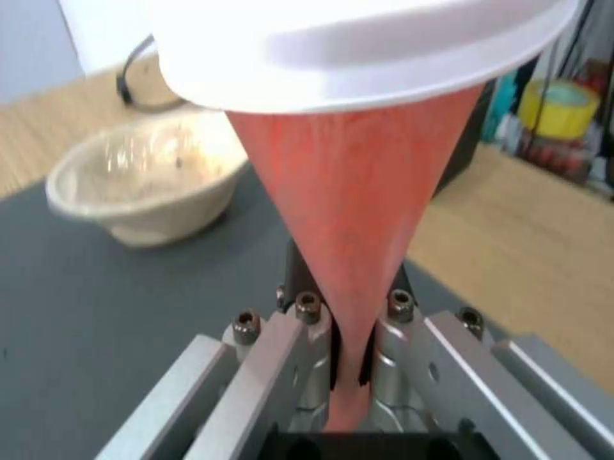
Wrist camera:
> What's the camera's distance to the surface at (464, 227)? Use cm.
roughly 37.6 cm
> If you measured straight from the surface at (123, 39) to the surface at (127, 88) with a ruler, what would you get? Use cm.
roughly 50.8 cm
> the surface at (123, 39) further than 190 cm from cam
no
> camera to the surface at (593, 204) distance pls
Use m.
roughly 0.401 m
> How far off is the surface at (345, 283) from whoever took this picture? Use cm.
roughly 8.5 cm
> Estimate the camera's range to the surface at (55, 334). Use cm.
roughly 29.4 cm
